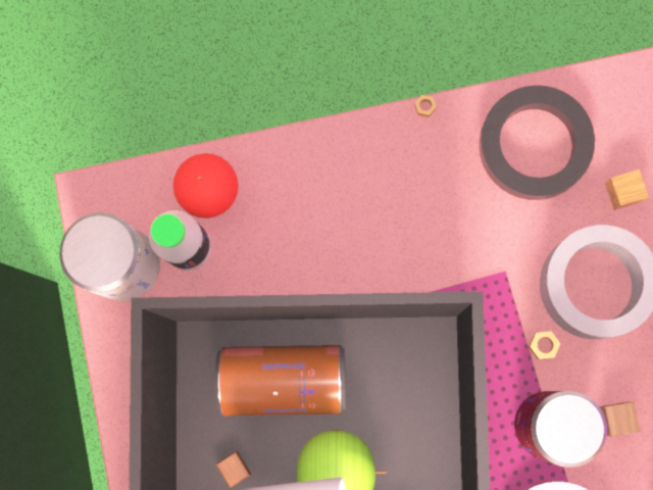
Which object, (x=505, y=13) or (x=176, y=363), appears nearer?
(x=176, y=363)

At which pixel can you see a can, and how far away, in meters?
(561,427), 0.933 meters

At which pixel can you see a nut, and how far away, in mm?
(553, 345), 1052 mm

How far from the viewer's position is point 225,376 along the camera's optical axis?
3.295ft

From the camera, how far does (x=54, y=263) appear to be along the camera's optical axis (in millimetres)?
1873

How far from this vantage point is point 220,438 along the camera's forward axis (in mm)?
1062

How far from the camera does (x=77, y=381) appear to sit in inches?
72.56

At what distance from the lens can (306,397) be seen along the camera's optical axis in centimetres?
100.3

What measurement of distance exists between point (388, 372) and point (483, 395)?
0.185m

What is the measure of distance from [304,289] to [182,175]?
0.551ft

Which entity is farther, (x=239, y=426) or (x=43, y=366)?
(x=43, y=366)

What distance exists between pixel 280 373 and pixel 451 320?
186 millimetres

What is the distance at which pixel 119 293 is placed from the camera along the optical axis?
3.349 ft

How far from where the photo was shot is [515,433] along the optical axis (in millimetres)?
1046

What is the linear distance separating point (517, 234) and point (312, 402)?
0.272m

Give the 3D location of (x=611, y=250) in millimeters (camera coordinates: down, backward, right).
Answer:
(6, -1066, 285)

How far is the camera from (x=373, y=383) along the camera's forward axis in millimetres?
1063

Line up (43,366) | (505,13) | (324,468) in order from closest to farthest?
1. (324,468)
2. (43,366)
3. (505,13)

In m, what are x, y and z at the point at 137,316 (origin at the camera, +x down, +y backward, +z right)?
(0.061, -0.913, -0.161)
